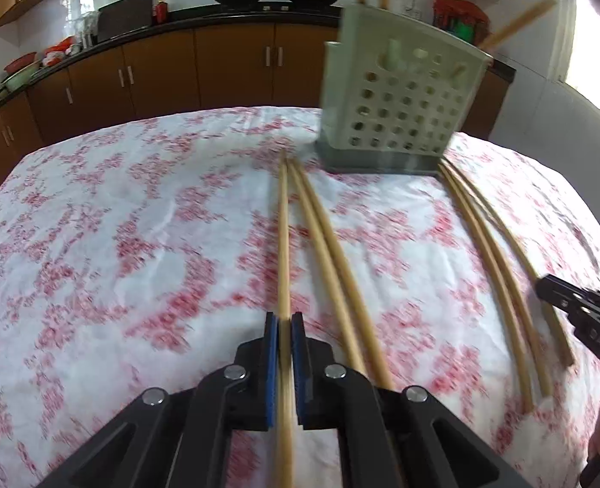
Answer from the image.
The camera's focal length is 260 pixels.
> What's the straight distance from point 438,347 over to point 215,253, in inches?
5.6
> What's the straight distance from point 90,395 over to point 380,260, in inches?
7.4
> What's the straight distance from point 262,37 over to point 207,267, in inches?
50.6
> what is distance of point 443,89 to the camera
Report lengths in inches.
6.6
